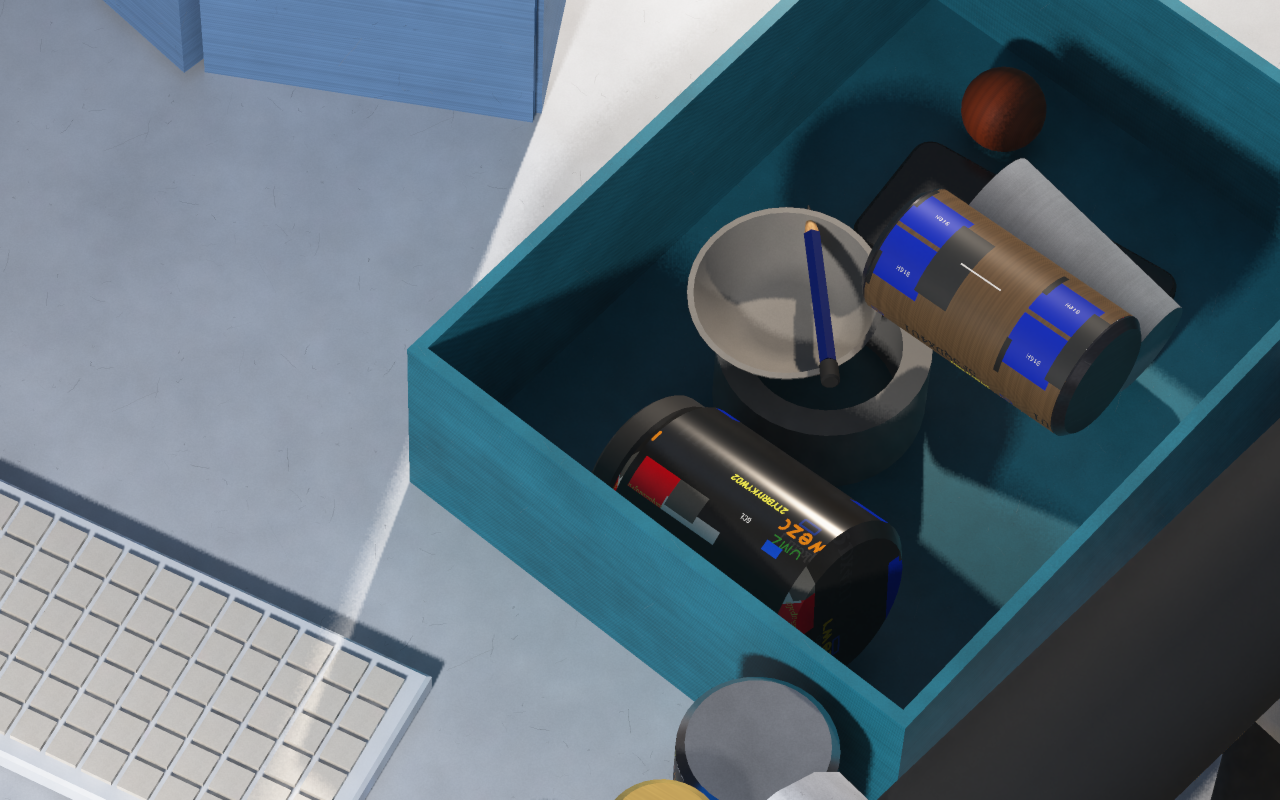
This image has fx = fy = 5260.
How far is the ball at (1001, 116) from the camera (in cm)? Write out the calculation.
Actual span ≈ 4.2 cm
Edge pixels: (990, 149), (1017, 69)
Span in pixels = sqrt((1017 - 990)^2 + (149 - 69)^2) = 84 px
Depth = focal length * actual span / span in pixels = 5260 * 4.2 / 84 = 263.0 cm
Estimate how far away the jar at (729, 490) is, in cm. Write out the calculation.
Actual span ≈ 15.1 cm
Edge pixels: (632, 416), (889, 611)
Span in pixels = sqrt((889 - 632)^2 + (611 - 416)^2) = 323 px
Depth = focal length * actual span / span in pixels = 5260 * 15.1 / 323 = 245.9 cm
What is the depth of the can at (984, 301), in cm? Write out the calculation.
Actual span ≈ 13.4 cm
Edge pixels: (882, 232), (1118, 391)
Span in pixels = sqrt((1118 - 882)^2 + (391 - 232)^2) = 285 px
Depth = focal length * actual span / span in pixels = 5260 * 13.4 / 285 = 247.3 cm
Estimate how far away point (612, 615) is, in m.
2.488
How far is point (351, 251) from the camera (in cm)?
261.8
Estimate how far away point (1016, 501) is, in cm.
254.8
